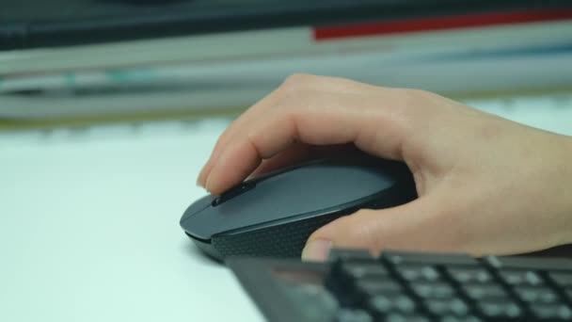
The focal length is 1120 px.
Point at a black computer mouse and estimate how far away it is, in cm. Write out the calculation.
Pixel: (293, 205)
Edges: (186, 233), (410, 173)
Size in pixels = √((410 - 186)² + (233 - 173)²) = 232 px
Real size ≈ 9.3 cm
Distance from the camera = focal length × real size / size in pixels = 1120 × 9.3 / 232 = 44.9 cm
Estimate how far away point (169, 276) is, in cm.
45.8
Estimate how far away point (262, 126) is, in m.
0.480
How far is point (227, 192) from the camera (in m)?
0.473
